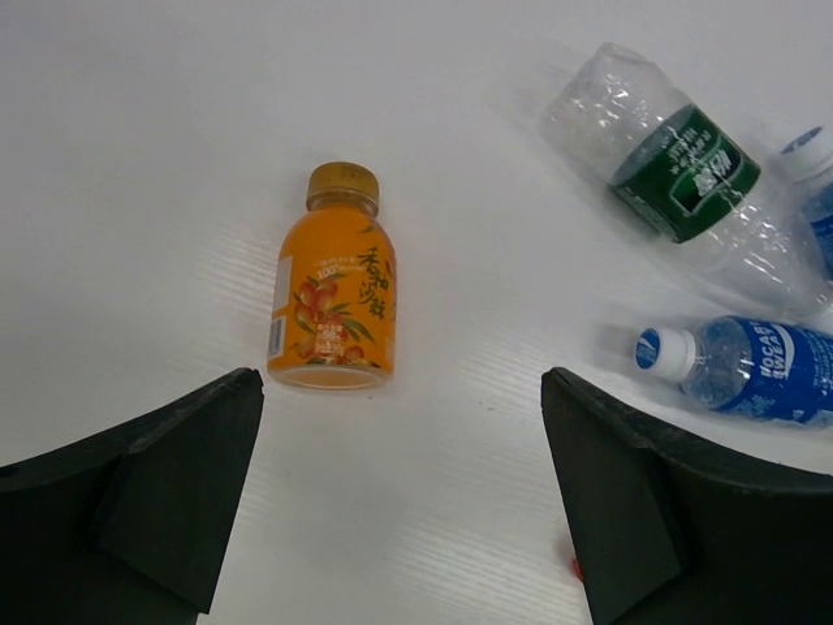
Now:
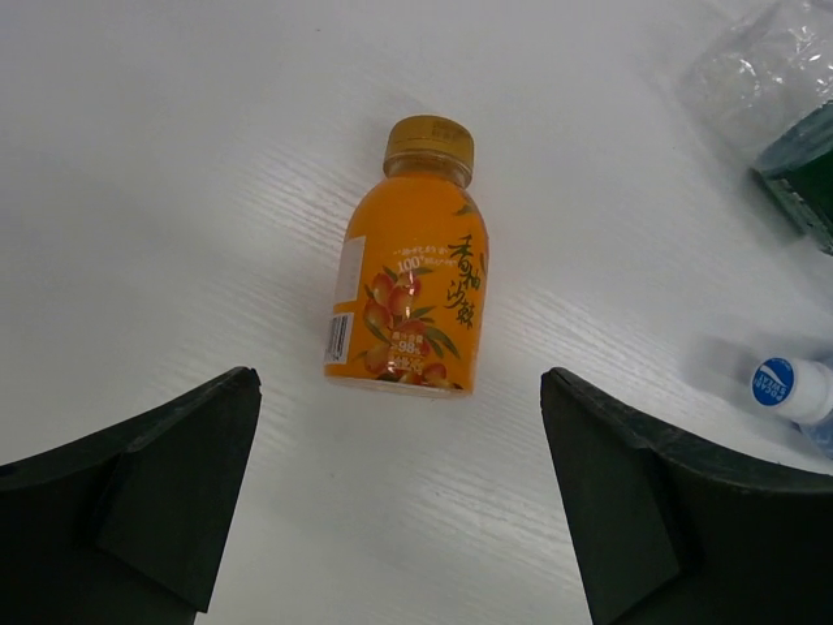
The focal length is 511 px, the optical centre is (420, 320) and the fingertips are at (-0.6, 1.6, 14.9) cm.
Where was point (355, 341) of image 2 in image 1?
[289, 336]
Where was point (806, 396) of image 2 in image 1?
[671, 354]
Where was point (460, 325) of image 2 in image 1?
[373, 317]
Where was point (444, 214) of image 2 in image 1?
[352, 232]
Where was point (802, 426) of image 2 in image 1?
[683, 387]
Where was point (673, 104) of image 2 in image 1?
[539, 140]
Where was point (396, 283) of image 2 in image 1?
[317, 287]
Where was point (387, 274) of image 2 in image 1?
[310, 281]
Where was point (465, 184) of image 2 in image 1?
[373, 213]
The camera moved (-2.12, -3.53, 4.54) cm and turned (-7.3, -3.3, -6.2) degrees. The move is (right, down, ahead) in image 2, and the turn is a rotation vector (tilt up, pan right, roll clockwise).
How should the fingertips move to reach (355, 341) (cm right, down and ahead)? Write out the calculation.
In image 1: (289, 336)
Lens distortion: small
With the camera's turn undone = (289, 336) rotated by (7.3, 3.3, 6.2) degrees = (322, 258)
Shift in y = 258 - 341 = -83 px
Pixels from centre = 258 - 320 = -62 px
Depth = (focal length · move down - pixels from centre · move ahead) / shift = (511 · (-3.53) - (-62) · 4.54) / (-83) = (-1803.83 - (-281.48)) / (-83) = -1522.35 / (-83) = 18.3 cm
Right of the camera = (x - centre x) · depth / focal length = (355 - 420) · 18.3 / 511 = -2.3 cm
Down from the camera = (y - centre y) · depth / focal length = (341 - 320) · 18.3 / 511 = 0.8 cm
Offset = (right, down, depth) - fingertips = (-2.3, 0.8, 18.3) - (-0.6, 1.6, 14.9) = (-1.7, -0.8, 3.4) cm
Would the fingertips close on that exact spot? no
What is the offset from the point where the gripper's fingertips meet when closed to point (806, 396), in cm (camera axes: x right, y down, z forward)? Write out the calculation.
In image 1: (671, 354)
Lens distortion: small
With the camera's turn undone = (671, 354) rotated by (7.3, 3.3, 6.2) degrees = (706, 318)
Shift in x = 706 - 806 = -100 px
Pixels from centre = 706 - 420 = 286 px
Depth = (focal length · move right - pixels from centre · move ahead) / shift = (511 · (-2.12) - 286 · 4.54) / (-100) = (-1083.32 - 1298.44) / (-100) = -2381.76 / (-100) = 23.8 cm
Right of the camera ≈ 18.2 cm
Down from the camera ≈ 3.6 cm
Offset = (right, down, depth) - fingertips = (18.2, 3.6, 23.8) - (-0.6, 1.6, 14.9) = (18.8, 2.0, 8.9) cm
Would the fingertips close on that exact spot? no
